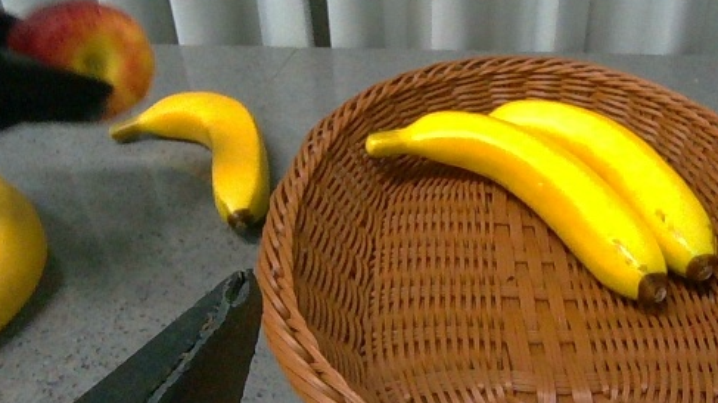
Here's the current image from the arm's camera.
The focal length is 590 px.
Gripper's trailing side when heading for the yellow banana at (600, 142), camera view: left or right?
left

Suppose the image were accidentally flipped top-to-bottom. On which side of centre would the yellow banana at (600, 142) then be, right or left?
right

